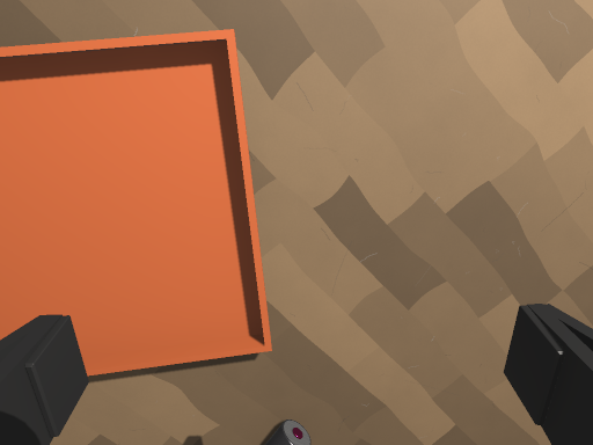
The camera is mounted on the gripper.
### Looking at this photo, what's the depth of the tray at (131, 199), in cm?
20.6 centimetres

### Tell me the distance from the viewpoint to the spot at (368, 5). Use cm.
19.1 centimetres

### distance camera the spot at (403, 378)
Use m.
0.265 metres

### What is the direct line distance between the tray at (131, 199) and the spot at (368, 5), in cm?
14.0 centimetres

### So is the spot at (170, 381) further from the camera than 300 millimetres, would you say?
No

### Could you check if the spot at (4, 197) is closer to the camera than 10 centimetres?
No

